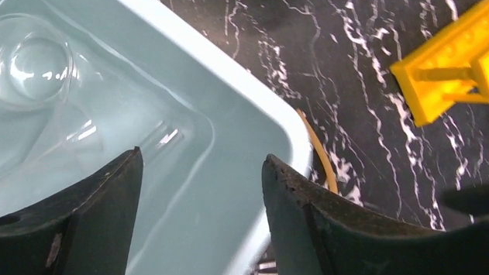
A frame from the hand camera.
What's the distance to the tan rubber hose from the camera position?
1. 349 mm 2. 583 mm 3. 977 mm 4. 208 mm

1. 349 mm

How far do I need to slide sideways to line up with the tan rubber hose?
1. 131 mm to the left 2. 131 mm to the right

2. 131 mm to the right

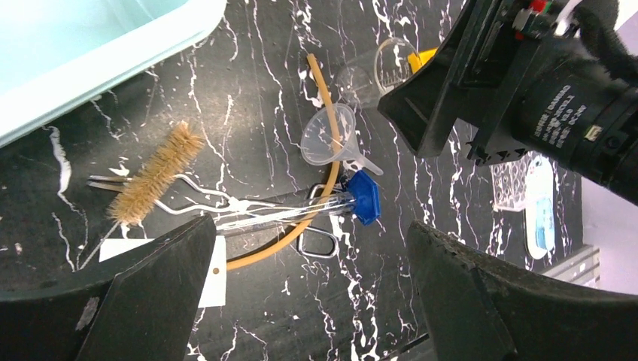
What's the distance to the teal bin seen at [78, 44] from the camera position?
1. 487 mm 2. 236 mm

2. 236 mm

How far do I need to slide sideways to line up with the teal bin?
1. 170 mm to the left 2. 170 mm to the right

1. 170 mm to the left

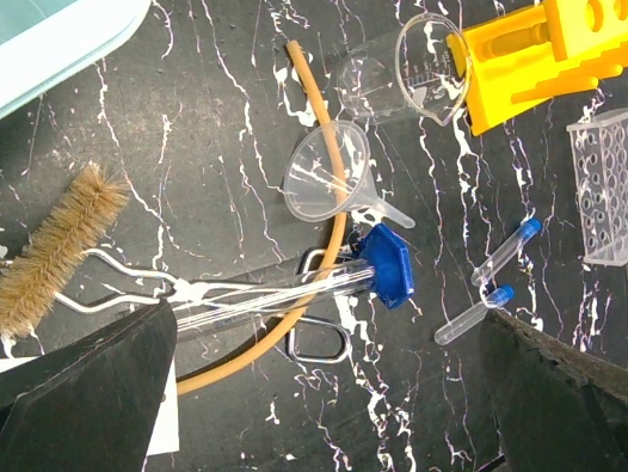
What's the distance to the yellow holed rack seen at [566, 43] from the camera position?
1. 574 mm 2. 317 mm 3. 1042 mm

2. 317 mm

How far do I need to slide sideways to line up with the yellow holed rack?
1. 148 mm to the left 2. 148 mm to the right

2. 148 mm to the right

